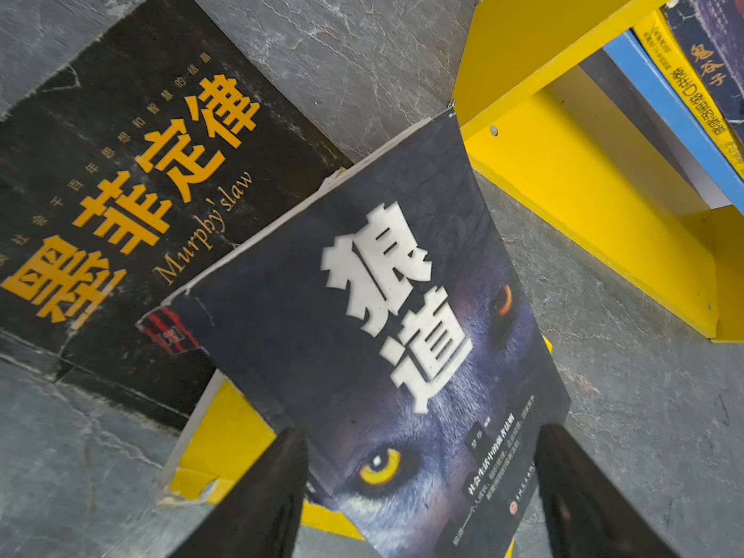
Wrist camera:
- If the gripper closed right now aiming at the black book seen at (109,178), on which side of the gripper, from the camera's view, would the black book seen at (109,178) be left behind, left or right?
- left
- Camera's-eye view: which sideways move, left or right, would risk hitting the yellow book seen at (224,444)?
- left
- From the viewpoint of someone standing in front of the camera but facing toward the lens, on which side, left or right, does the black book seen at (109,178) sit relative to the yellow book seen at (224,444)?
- right
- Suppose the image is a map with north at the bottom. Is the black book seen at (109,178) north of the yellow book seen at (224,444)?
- no
